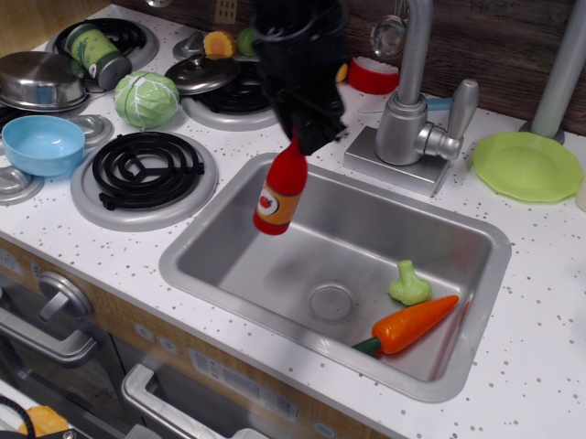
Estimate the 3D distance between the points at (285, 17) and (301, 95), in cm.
5.5
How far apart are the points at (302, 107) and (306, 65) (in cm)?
3.0
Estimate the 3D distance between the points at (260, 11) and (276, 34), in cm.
1.6
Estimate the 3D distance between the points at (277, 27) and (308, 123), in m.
0.070
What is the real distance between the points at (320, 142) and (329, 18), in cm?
9.7
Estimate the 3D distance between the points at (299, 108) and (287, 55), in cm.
4.4
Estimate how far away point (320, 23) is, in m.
0.348
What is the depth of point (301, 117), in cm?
37.9
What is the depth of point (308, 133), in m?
0.391
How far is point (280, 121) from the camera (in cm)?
42.6
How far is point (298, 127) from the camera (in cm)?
39.3
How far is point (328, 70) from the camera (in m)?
0.378
